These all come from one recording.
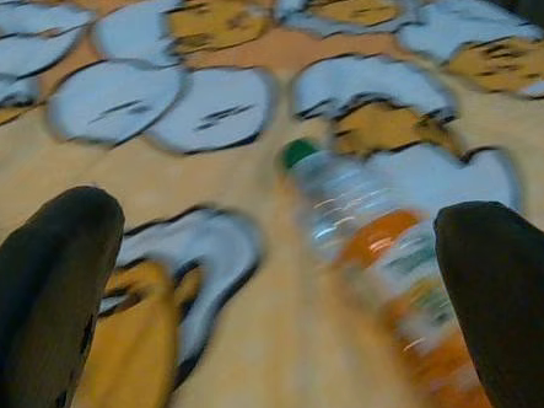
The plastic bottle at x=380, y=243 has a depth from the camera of 23.1 centimeters.
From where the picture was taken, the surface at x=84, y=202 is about 8.9 centimeters away.
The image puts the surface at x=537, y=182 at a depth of 30.6 centimeters.
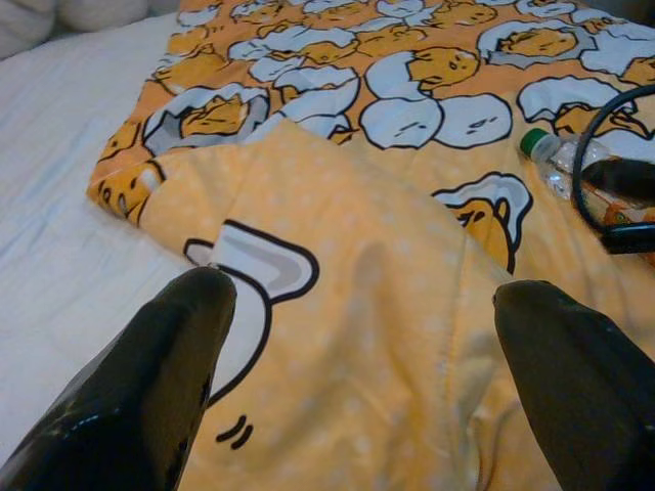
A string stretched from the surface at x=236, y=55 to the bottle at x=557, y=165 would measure 57.7 centimeters.
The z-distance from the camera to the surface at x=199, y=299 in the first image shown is 22.1 centimeters.
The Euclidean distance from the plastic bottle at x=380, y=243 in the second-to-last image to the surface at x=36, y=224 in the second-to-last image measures 17.7 centimeters.
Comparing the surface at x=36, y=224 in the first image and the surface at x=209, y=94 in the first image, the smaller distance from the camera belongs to the surface at x=36, y=224 in the first image.
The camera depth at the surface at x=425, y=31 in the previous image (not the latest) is 47.8 centimeters.
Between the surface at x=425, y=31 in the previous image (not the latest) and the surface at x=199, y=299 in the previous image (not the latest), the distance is 37.8 centimeters.
